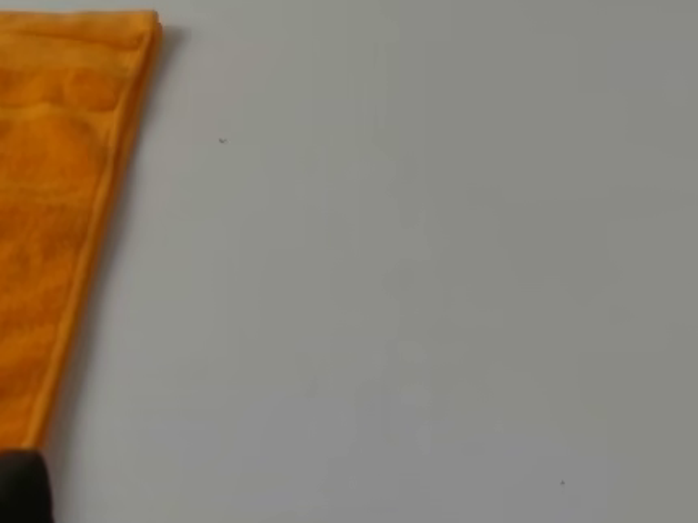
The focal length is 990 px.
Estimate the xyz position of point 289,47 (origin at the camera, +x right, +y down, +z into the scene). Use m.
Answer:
(-0.035, -0.128, 0.590)

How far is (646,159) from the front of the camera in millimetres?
524

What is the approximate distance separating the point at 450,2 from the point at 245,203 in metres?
0.206

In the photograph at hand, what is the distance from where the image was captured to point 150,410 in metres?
0.436

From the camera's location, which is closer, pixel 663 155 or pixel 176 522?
pixel 176 522

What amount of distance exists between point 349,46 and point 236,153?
0.109m

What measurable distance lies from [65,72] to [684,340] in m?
0.361

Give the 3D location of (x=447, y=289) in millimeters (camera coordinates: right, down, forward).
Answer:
(47, 14, 472)

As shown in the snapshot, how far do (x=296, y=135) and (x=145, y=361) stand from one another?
0.158 meters

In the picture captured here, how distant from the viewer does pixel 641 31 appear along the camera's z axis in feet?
1.944

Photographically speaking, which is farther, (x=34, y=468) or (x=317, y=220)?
(x=317, y=220)

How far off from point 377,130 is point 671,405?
0.217 metres

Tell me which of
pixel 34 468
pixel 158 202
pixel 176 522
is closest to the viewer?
pixel 34 468

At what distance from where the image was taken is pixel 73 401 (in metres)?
0.439

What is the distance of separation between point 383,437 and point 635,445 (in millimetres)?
106

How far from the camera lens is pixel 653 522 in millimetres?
395

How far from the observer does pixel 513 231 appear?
19.45 inches

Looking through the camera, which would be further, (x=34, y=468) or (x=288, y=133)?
(x=288, y=133)

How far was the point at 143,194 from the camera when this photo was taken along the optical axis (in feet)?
1.697

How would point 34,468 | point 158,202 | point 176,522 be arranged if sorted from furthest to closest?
point 158,202, point 176,522, point 34,468

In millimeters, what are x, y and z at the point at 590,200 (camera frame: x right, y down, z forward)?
(125, -32, 506)

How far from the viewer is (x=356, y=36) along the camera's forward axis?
0.596 meters

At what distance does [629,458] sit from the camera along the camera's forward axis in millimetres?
413
